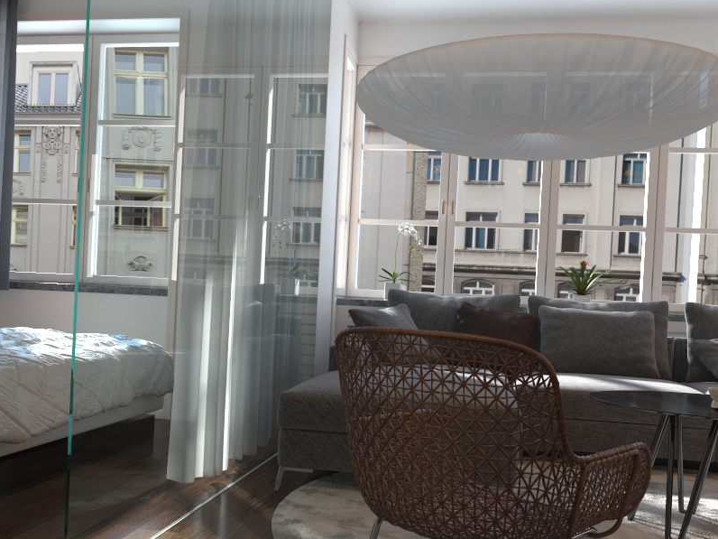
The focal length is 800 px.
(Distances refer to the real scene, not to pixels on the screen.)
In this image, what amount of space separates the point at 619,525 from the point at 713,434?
2.86 ft

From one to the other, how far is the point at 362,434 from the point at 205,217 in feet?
3.71

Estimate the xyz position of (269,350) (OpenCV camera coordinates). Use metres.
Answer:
(-0.42, 0.38, 3.74)

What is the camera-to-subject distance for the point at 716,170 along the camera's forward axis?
52.1 metres

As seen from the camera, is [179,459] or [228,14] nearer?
[179,459]

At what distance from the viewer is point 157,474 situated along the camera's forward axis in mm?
2475

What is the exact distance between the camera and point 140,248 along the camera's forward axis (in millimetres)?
2308

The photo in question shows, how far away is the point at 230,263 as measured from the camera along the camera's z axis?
10.3 feet

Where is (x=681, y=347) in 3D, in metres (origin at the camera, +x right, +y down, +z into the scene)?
(1.92, 0.47, 4.81)

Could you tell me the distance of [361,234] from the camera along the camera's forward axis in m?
64.2

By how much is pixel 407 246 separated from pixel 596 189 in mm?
14548

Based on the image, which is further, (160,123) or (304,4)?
(304,4)

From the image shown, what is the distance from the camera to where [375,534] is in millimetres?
2168

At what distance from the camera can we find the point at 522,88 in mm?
2692

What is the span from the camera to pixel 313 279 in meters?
4.65

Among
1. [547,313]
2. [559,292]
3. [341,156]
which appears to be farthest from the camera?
[559,292]

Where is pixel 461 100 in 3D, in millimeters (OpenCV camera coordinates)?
(354, -584, 2829)

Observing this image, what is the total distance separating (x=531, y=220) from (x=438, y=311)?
56.4 metres

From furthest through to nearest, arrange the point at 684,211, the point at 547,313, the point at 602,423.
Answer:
the point at 684,211, the point at 547,313, the point at 602,423

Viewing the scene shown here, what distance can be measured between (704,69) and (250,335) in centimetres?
199

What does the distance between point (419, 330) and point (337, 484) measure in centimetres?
165

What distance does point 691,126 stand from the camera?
3077 millimetres

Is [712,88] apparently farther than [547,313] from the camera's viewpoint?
No
